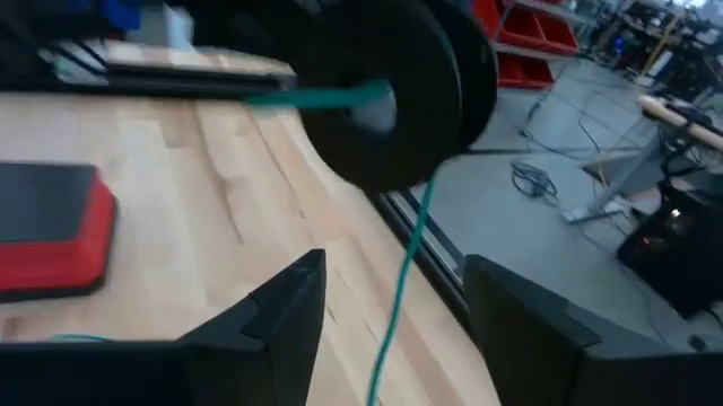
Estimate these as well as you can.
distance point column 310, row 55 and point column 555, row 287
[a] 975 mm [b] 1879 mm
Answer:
b
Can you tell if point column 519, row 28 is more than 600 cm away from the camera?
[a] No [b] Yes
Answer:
a
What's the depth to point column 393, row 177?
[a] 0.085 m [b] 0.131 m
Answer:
b
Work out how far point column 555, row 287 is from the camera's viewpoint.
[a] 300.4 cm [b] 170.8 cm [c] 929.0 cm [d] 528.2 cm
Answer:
b
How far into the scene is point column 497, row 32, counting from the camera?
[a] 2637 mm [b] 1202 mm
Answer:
a
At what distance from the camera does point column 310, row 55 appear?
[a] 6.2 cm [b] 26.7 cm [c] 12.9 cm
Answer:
c
